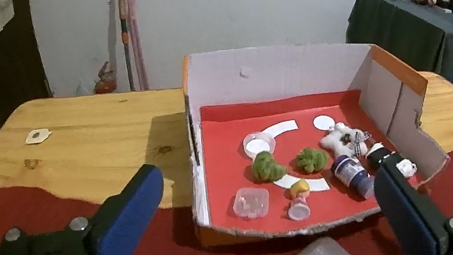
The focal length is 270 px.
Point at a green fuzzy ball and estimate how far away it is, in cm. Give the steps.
Position in the image: (266, 170)
Opposite edges: (255, 158), (277, 180)
Size in pixels = √((277 − 255)² + (180 − 158)²) = 31 px
True size ≈ 3.5 cm
Distance = focal length × true size ÷ size in pixels = 270 × 3.5 ÷ 31 = 30.5 cm
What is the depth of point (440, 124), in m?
0.42
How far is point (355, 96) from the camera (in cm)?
44.3
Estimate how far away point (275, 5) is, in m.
1.36
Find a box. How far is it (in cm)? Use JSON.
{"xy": [238, 91], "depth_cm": 39.4}
